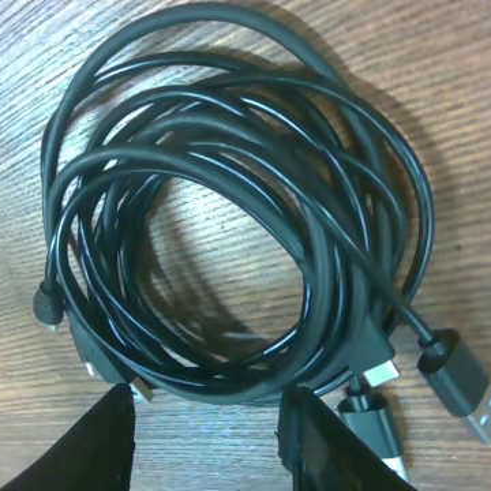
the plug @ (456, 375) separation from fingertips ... 6 centimetres
